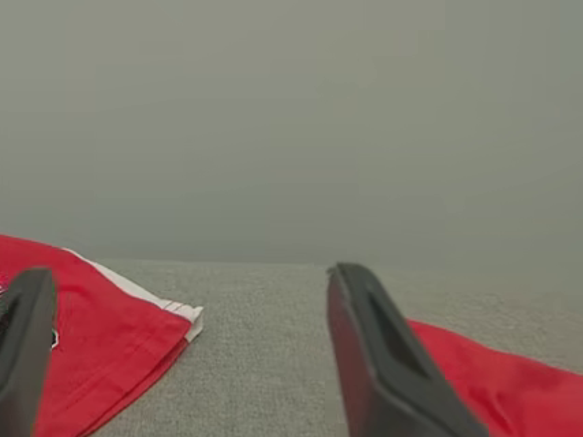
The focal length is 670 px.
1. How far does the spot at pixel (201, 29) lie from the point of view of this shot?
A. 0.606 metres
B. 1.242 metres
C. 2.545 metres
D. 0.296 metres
A
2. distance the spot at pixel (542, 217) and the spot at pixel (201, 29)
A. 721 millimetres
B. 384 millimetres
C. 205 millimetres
B
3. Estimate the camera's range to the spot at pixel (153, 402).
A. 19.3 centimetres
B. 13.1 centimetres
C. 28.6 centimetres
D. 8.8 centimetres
C
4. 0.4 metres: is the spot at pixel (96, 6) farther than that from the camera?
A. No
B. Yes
B
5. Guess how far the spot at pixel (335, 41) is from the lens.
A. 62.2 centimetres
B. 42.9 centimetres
A
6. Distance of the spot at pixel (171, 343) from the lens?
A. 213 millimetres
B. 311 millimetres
B
